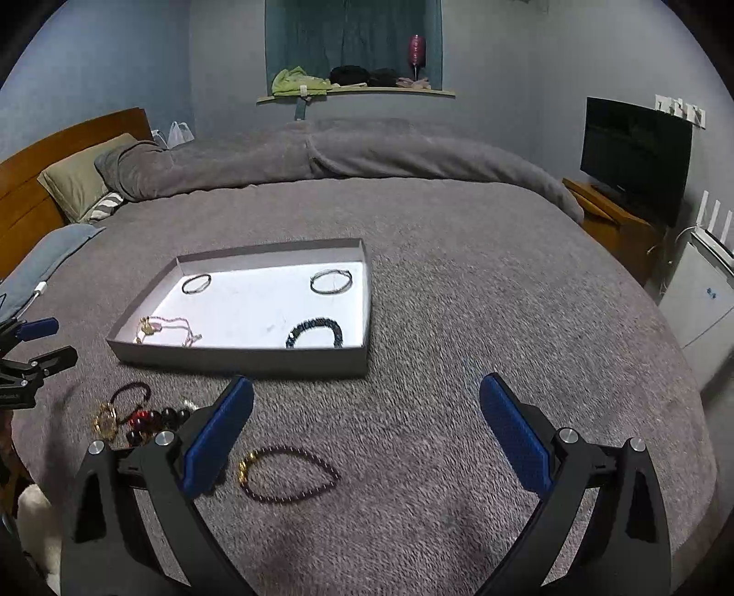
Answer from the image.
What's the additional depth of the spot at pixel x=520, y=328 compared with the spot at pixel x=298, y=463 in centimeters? Estimated 7.3 cm.
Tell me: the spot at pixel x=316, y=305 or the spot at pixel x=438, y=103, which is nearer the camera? The spot at pixel x=316, y=305 is in front.
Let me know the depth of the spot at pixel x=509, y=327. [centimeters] 25.6 cm from the camera.
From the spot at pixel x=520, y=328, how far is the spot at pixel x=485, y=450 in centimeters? Best guess: 13.3 cm.
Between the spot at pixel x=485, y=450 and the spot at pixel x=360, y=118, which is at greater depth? The farther one is the spot at pixel x=360, y=118.
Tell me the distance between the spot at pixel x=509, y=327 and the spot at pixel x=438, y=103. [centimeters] About 231.5 cm, straight-line.
